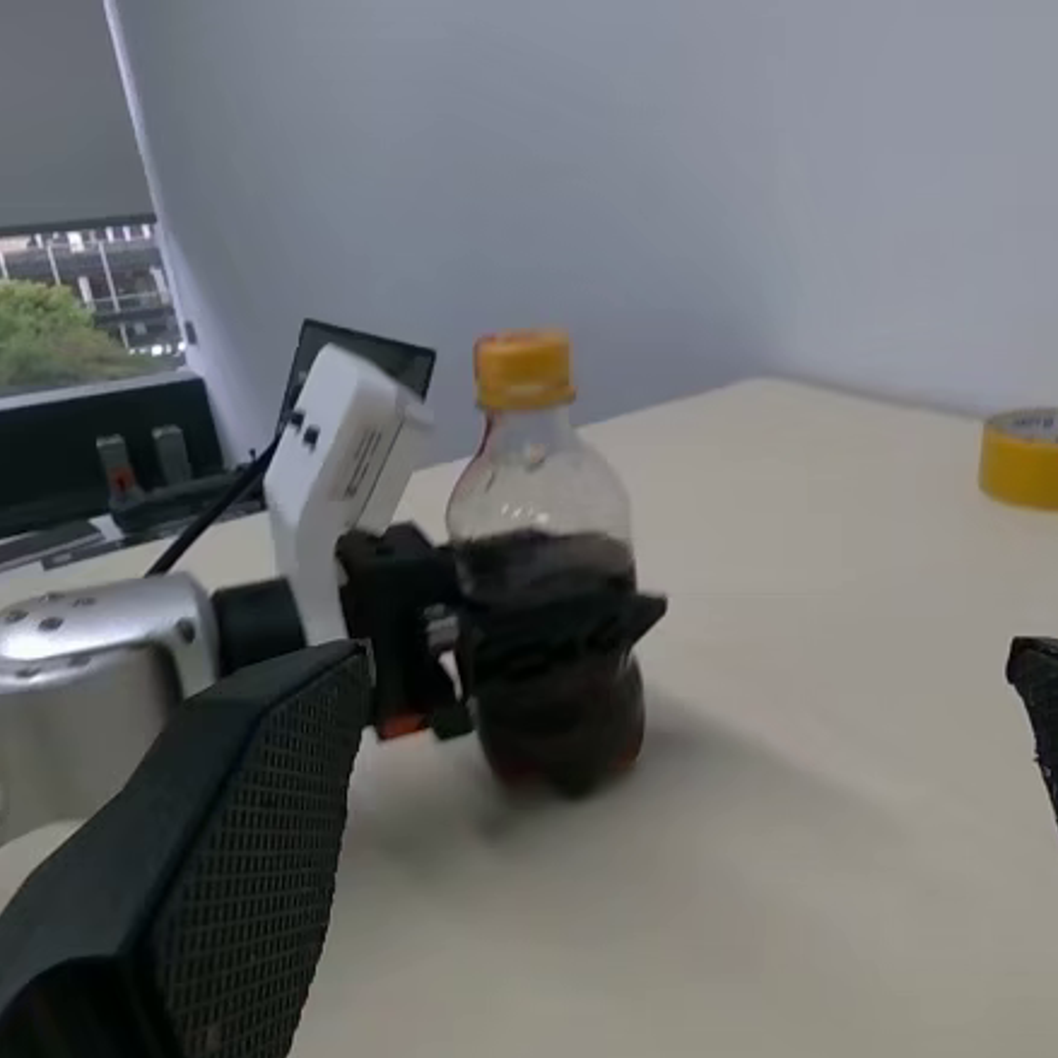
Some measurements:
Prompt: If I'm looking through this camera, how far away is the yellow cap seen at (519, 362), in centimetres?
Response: Around 31.0 cm.

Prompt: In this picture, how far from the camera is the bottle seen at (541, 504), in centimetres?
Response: Around 31.0 cm.

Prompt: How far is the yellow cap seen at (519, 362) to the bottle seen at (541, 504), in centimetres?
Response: Around 4.7 cm.

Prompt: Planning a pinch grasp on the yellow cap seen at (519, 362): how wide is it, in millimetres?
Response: Around 31 mm.

